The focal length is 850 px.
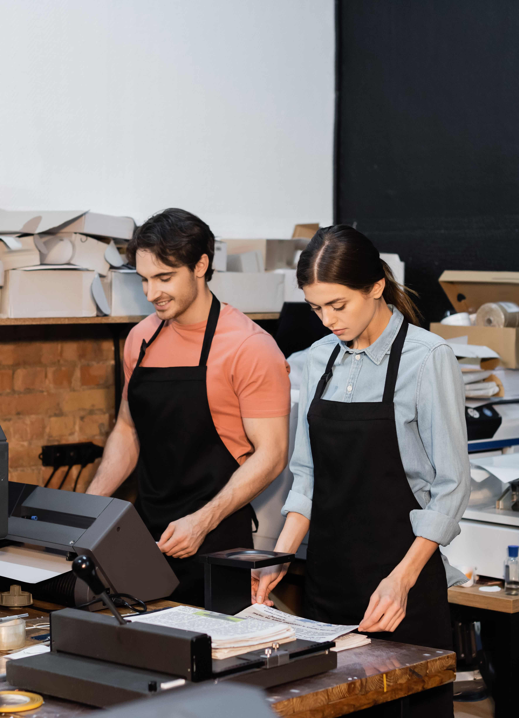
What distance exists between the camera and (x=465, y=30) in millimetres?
3654

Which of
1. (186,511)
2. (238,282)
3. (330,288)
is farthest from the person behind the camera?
(238,282)

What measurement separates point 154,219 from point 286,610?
4.55ft

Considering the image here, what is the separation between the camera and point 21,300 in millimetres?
2580

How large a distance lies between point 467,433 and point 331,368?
1.17 meters

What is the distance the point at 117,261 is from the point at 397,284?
121cm

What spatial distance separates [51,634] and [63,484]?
5.60 feet

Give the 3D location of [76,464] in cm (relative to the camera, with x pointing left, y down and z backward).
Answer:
(67, 39, -311)

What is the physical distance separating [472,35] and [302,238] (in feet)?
3.83

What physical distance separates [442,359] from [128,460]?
46.3 inches

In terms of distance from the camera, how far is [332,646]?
4.60ft

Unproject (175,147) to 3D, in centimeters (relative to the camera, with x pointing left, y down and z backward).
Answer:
(34, -85, -340)

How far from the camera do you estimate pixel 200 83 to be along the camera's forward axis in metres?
3.49

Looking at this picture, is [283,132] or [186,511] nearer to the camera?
[186,511]

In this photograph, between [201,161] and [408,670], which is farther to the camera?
[201,161]

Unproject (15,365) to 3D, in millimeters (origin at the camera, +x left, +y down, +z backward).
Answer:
(855, 24, -2955)

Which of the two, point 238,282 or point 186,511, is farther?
point 238,282

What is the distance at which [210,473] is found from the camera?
7.49 feet

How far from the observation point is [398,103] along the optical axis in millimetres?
3922

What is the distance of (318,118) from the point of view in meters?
4.04

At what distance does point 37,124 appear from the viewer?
9.66 ft

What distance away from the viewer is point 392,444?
5.85 ft

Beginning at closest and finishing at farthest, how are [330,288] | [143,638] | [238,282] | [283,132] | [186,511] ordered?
[143,638] < [330,288] < [186,511] < [238,282] < [283,132]
